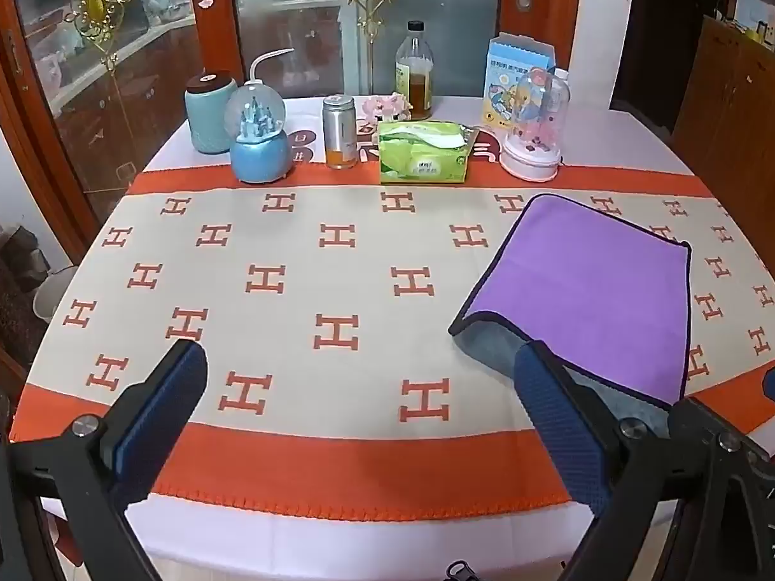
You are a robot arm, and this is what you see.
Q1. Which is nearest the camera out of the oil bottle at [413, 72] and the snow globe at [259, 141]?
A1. the snow globe

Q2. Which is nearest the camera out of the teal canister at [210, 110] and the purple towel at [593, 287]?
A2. the purple towel

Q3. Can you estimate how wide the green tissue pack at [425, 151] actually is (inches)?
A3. 5.4 inches

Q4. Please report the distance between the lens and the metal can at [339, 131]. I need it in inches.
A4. 23.6 inches

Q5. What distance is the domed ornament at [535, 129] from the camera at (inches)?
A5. 22.2 inches

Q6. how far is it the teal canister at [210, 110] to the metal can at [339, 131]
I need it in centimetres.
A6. 24.1 centimetres

